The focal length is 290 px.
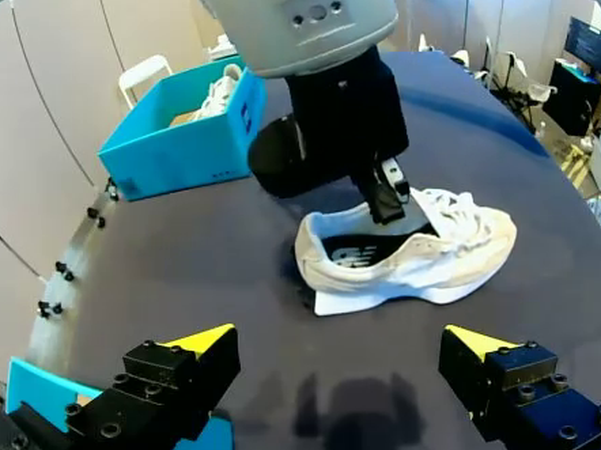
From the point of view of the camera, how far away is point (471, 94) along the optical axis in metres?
0.632

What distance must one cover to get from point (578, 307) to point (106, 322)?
2.374 feet

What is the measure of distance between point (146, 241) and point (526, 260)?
2.063 ft

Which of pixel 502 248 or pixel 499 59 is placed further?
pixel 499 59

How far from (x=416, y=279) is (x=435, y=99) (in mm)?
552

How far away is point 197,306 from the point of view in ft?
1.233

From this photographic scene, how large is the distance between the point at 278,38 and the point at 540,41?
2.746 meters

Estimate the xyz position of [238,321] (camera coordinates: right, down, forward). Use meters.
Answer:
(-0.082, 0.123, 0.352)

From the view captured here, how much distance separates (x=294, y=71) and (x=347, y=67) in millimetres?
31

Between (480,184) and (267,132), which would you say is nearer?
(267,132)

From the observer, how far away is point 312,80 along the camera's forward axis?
146 mm

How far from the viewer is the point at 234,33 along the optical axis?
0.393ft

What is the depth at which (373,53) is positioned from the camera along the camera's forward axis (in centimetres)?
14.0

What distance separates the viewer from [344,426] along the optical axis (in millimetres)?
249

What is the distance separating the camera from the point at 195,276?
410mm

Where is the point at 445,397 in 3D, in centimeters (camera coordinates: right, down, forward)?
(15.0, 19.1, 24.3)

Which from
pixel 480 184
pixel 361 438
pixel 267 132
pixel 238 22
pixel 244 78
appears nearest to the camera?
pixel 238 22

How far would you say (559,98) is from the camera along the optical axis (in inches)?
61.08

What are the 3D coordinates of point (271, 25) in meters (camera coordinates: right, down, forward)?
(-0.016, -0.089, 0.106)

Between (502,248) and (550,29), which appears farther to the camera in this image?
(550,29)

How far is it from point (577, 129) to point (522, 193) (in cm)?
242.0

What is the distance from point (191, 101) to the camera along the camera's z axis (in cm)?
75.9

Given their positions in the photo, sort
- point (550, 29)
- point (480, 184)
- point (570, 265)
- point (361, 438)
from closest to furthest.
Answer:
1. point (361, 438)
2. point (570, 265)
3. point (480, 184)
4. point (550, 29)
